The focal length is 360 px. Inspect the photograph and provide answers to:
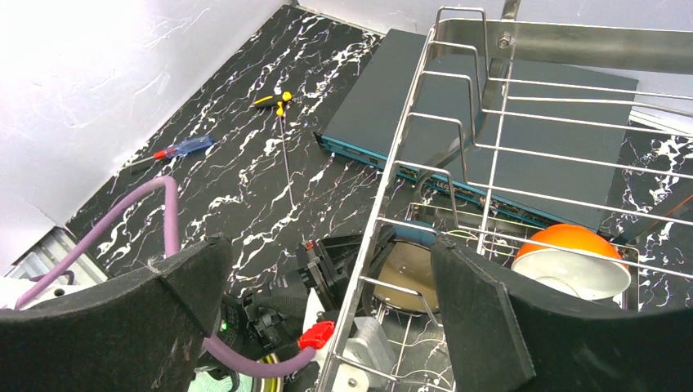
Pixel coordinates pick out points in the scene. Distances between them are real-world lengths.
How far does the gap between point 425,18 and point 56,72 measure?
0.663 metres

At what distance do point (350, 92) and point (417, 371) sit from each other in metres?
0.473

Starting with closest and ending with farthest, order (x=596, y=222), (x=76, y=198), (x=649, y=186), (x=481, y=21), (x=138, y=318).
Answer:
(x=138, y=318), (x=481, y=21), (x=596, y=222), (x=649, y=186), (x=76, y=198)

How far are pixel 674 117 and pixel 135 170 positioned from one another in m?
0.975

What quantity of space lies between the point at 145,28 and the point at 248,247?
17.78 inches

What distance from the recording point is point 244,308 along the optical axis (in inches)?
11.40

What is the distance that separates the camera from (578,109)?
559 millimetres

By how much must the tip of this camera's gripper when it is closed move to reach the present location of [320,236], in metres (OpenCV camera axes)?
(-0.036, 0.043, 0.435)

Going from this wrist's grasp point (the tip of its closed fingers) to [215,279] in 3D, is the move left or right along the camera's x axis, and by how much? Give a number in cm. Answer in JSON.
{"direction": "left", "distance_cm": 4.1}

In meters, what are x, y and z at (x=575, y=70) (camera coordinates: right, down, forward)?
(0.387, -0.219, 0.593)

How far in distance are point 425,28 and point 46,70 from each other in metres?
0.676

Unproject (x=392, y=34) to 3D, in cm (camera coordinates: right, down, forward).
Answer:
(9.1, -33.0, 70.3)

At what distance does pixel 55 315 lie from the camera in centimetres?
6.2

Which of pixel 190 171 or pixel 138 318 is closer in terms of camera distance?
pixel 138 318

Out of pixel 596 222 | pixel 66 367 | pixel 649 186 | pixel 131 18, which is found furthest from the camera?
pixel 131 18

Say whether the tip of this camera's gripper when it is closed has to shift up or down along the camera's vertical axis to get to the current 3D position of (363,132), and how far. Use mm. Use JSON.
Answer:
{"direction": "up", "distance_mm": 133}

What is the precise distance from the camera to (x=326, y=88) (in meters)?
0.730

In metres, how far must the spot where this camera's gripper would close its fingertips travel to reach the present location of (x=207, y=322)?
0.055

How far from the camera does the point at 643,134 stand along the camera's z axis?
56.9 centimetres

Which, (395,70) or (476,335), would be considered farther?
(395,70)

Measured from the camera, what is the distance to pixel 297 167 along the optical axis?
653 mm

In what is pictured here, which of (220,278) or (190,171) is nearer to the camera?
(220,278)

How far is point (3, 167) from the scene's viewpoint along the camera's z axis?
571 millimetres

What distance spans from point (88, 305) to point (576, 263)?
498 mm

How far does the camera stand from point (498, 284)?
0.088 meters

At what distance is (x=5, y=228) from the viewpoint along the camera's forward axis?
0.612 m

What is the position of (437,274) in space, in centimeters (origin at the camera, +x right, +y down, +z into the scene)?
(3.5, 2.9, 13.8)
